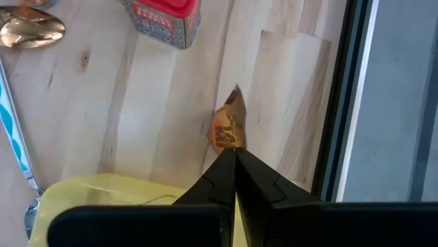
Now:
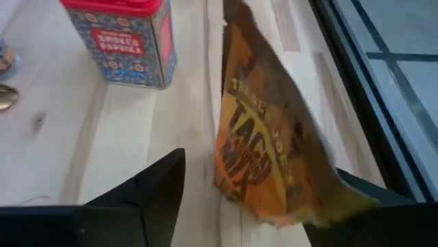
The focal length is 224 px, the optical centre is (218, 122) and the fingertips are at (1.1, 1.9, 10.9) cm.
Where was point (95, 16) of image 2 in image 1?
[138, 1]
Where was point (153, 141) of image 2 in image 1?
[171, 94]
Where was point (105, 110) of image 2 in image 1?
[136, 58]
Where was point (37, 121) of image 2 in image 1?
[84, 59]
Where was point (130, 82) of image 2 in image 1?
[157, 38]
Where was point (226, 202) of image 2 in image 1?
[211, 149]
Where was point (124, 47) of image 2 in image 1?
[158, 20]
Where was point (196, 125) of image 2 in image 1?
[204, 90]
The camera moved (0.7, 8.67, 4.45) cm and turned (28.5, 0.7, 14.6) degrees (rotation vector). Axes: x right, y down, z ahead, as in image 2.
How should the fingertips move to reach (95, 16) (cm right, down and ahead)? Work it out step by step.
Match in image 1: (138, 1)
Lens distortion: small
Corrected for the turn = (138, 1) rotated by (-28.5, -0.7, -14.6) degrees = (131, 142)
Parallax in y = 142 - 16 = 126 px
Pixels from centre = 142 - 122 = 20 px
Depth = (focal length · move down - pixels from centre · move ahead) / parallax = (224 · 8.67 - 20 · 4.45) / 126 = (1942.08 - 89) / 126 = 1853.08 / 126 = 14.7 cm
Right of the camera ≈ -8.2 cm
Down from the camera ≈ -7.1 cm
From the fingertips = (right, down, depth) - fingertips = (-8.2, -7.1, 14.7) - (1.1, 1.9, 10.9) = (-9.3, -9.0, 3.8) cm
Would the fingertips close on that exact spot? no
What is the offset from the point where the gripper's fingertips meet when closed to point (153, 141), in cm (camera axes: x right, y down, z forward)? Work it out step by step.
Match in image 1: (171, 94)
Lens distortion: small
Corrected for the turn = (171, 94) rotated by (-28.5, -0.7, -14.6) degrees = (173, 223)
Parallax in y = 223 - 141 = 82 px
Pixels from centre = 223 - 122 = 101 px
Depth = (focal length · move down - pixels from centre · move ahead) / parallax = (224 · 8.67 - 101 · 4.45) / 82 = (1942.08 - 449.45) / 82 = 1492.63 / 82 = 18.2 cm
Right of the camera = (x - centre x) · depth / focal length = (153 - 218) · 18.2 / 224 = -5.3 cm
Down from the camera = (y - centre y) · depth / focal length = (141 - 122) · 18.2 / 224 = 1.5 cm
From the fingertips = (right, down, depth) - fingertips = (-5.3, 1.5, 18.2) - (1.1, 1.9, 10.9) = (-6.4, -0.4, 7.3) cm
Would the fingertips close on that exact spot? no
